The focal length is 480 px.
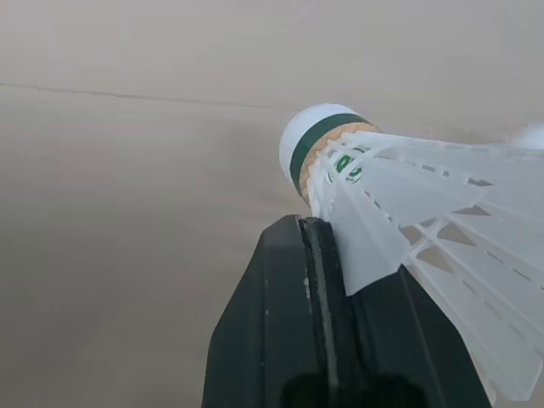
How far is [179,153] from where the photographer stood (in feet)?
0.549

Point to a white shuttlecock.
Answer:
(456, 218)

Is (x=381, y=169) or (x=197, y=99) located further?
(x=197, y=99)

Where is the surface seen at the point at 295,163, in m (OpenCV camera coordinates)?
(0.006, -0.010, 0.117)

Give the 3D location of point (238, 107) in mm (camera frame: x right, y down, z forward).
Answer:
(-13, -38, 185)

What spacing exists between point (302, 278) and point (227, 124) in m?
0.118

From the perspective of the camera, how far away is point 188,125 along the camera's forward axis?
0.177 m

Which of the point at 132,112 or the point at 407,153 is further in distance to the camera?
the point at 132,112

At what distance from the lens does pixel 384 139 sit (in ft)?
0.339

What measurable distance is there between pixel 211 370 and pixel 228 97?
0.141 metres

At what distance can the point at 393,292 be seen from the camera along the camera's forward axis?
0.067 meters

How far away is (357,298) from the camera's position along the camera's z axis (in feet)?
0.218

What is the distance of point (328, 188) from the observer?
0.101 m

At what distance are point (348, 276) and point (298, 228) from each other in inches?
0.60

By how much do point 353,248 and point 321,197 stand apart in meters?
0.028

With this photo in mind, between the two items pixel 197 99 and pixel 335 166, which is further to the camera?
pixel 197 99

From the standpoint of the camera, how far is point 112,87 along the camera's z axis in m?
0.192

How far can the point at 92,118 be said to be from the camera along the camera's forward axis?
0.180 m
